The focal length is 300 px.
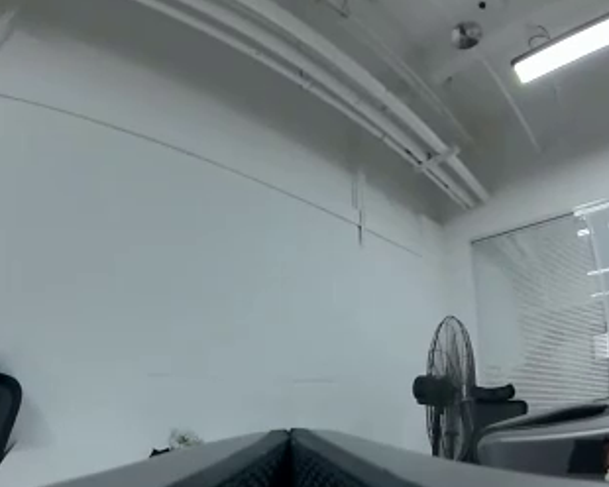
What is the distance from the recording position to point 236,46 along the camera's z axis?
5.050ft

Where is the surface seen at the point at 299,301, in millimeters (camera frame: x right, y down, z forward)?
(-28, 331, 1667)

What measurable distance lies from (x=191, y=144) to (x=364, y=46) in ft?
6.150

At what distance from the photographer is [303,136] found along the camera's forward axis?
7.263 feet

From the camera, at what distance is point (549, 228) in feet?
7.869

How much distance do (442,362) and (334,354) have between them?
0.629 meters

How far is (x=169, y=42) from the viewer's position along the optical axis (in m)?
1.720

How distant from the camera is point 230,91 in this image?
190.0cm

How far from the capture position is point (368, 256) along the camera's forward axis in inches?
87.29

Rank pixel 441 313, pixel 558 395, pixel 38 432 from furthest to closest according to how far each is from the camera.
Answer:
pixel 441 313, pixel 558 395, pixel 38 432

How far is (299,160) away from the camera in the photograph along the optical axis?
208.5 centimetres

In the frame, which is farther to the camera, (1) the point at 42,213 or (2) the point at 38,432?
(1) the point at 42,213

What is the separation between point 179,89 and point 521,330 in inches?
129.81

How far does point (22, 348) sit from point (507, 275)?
3.518 meters

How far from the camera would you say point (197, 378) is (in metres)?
1.169

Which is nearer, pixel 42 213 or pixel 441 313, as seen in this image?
pixel 42 213

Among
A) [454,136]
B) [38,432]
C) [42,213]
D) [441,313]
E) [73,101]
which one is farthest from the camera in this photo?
[454,136]

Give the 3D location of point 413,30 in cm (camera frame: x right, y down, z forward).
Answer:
(99.0, -196.5, 238.7)

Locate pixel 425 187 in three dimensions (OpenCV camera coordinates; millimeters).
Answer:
(1404, -674, 3355)

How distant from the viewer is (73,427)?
0.799 meters

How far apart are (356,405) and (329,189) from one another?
1509 mm

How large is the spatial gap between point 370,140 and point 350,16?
1195mm

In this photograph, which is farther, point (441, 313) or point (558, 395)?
point (441, 313)
